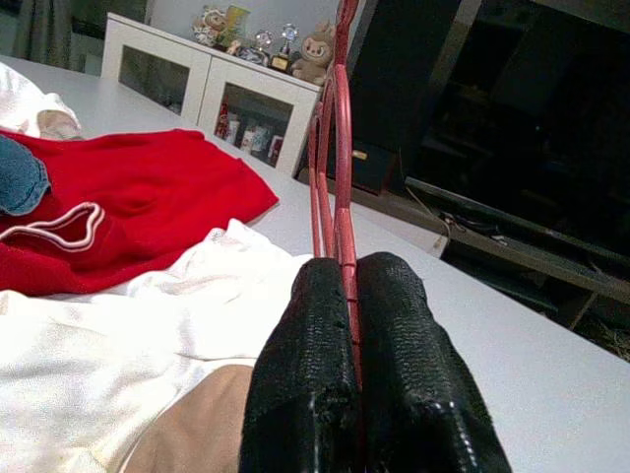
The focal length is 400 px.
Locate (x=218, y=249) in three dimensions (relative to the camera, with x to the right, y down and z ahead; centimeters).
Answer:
(-9.7, 1.8, 39.9)

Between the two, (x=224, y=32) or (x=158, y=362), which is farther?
(x=224, y=32)

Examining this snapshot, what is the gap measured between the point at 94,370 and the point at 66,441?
0.037 m

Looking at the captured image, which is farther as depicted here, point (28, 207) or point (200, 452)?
point (28, 207)

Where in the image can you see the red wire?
(339,148)

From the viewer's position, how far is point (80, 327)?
22.3 cm

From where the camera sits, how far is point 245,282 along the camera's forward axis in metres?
0.365

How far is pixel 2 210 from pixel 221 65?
1149mm

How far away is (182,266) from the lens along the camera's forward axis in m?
0.358

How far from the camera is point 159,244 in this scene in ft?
1.212

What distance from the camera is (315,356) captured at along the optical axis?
61 millimetres

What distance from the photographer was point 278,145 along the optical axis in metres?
1.405

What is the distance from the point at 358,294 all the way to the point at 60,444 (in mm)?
167

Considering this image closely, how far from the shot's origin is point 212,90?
1.332 meters

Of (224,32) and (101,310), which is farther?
(224,32)

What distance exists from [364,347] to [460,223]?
1457 millimetres

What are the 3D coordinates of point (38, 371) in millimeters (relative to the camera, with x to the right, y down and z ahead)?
(-132, 67, 190)

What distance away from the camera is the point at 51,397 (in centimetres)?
18.4
